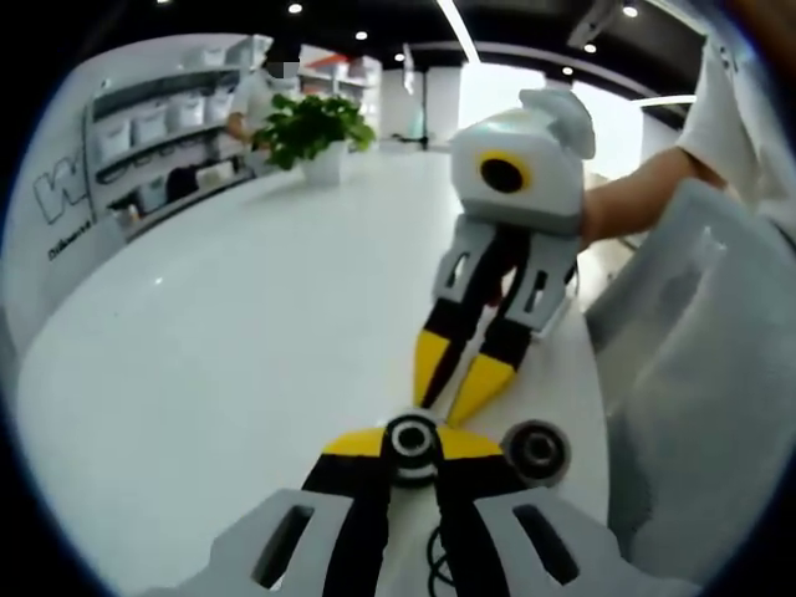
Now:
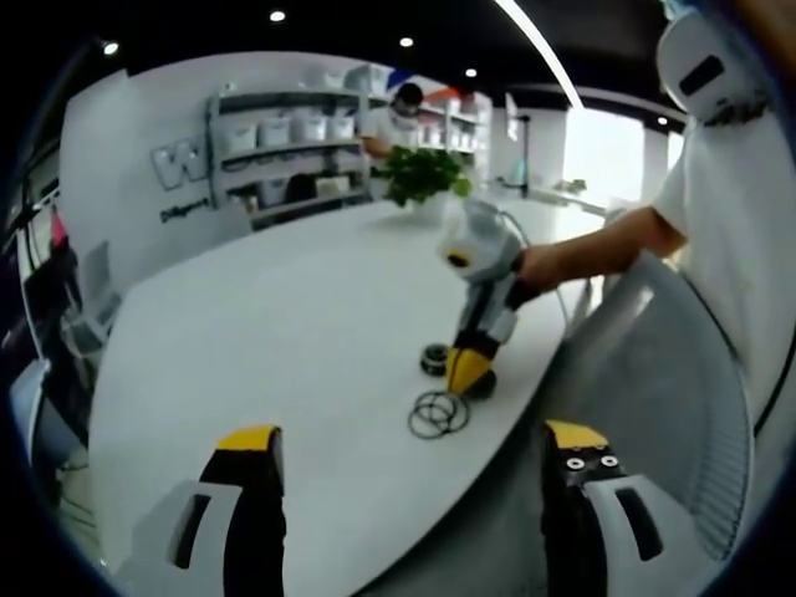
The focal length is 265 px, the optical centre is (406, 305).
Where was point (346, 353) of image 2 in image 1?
[228, 456]
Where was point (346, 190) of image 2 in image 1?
[229, 177]
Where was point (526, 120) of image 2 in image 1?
[425, 72]
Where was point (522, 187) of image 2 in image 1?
[422, 140]
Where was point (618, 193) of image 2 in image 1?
hidden
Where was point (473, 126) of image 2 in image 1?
[361, 89]
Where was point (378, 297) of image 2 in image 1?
[264, 305]
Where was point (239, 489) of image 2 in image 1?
on the gripper
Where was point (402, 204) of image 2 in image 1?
[289, 168]
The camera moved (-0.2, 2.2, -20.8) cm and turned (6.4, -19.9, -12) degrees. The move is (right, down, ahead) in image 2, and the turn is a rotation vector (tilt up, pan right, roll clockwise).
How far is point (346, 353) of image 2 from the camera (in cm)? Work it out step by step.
Same point in image 1: (228, 456)
Lens distortion: too large to triangulate
Depth ≈ 34.9 cm
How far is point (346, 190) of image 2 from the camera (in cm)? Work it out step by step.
Same point in image 1: (229, 177)
Lens distortion: too large to triangulate
Depth ≈ 257.0 cm
